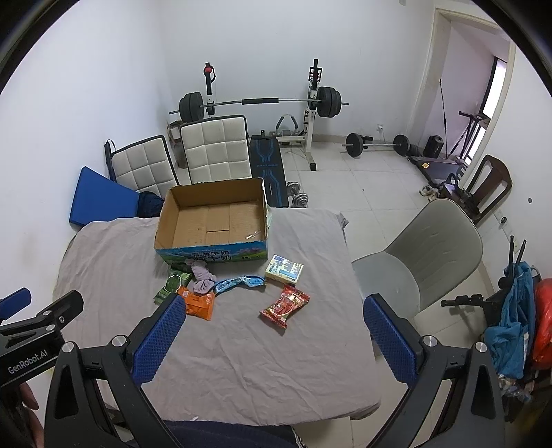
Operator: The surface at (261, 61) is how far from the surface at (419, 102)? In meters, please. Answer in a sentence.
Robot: The real-world distance between the surface at (419, 102) and the surface at (261, 61) is approximately 1.84 meters.
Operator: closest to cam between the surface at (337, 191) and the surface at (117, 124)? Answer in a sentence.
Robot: Of the surface at (337, 191) and the surface at (117, 124), the lower depth value goes to the surface at (117, 124).
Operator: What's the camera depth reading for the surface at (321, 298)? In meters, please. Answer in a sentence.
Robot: The surface at (321, 298) lies at roughly 0.57 meters from the camera.
